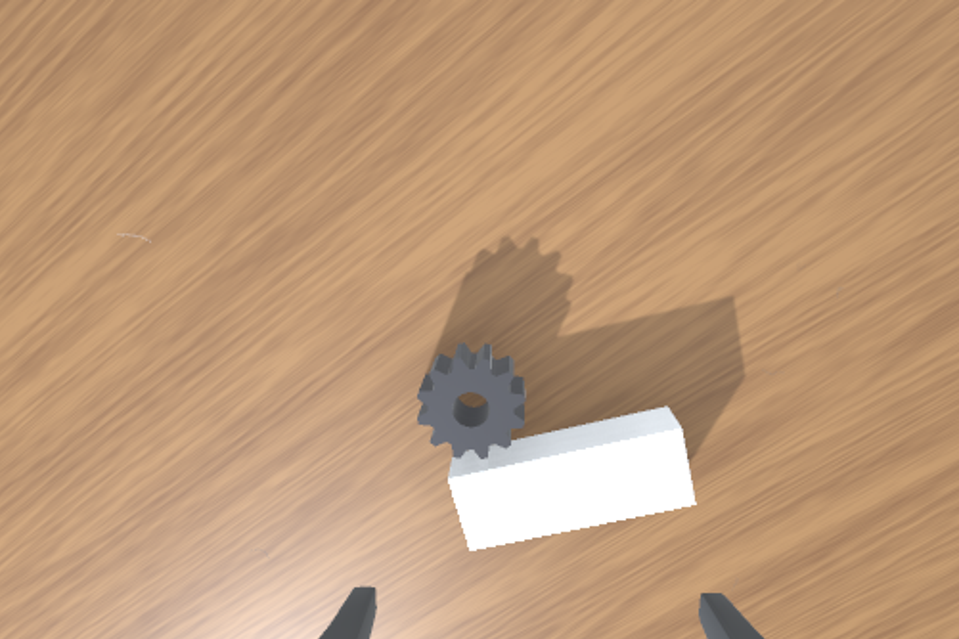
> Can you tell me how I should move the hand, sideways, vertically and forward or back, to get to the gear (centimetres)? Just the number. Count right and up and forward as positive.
-1.9, 0.5, 9.5
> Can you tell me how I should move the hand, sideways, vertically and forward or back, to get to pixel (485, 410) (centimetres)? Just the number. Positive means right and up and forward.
-1.3, 0.7, 9.9
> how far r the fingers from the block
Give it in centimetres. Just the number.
8.9
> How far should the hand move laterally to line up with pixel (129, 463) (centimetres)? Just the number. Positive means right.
-15.2
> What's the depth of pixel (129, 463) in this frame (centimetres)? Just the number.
23.8
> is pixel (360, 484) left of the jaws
Yes.
